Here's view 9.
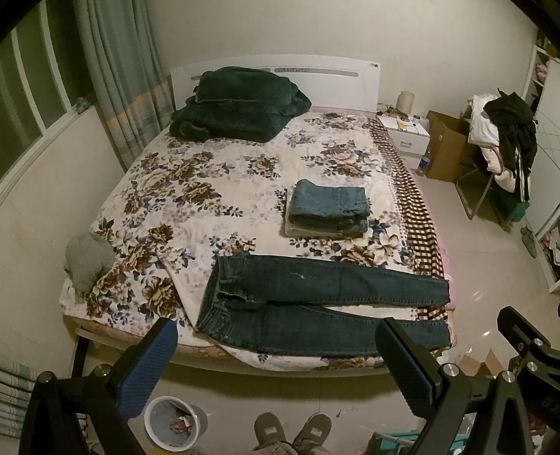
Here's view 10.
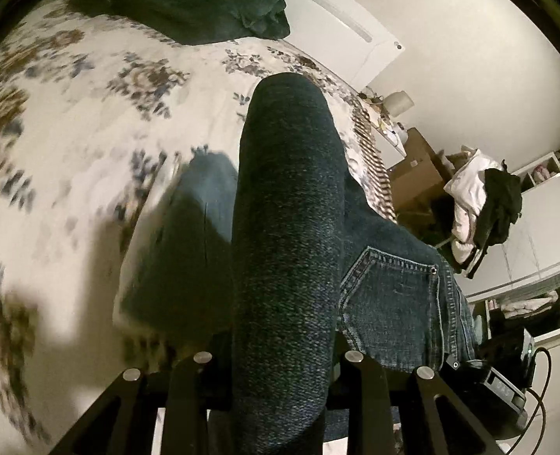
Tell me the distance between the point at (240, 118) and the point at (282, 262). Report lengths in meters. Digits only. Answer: 0.51
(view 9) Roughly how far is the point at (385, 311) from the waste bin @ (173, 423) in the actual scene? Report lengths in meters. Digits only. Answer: 1.01
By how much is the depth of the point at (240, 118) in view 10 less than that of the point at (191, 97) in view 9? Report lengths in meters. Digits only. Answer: 1.02
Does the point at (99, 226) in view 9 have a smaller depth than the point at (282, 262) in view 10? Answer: No
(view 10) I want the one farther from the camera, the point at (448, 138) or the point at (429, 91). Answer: point at (448, 138)
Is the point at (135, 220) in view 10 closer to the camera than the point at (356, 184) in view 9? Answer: Yes
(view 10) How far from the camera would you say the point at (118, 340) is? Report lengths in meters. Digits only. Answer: 0.21
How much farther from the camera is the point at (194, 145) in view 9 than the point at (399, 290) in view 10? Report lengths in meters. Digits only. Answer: 1.17
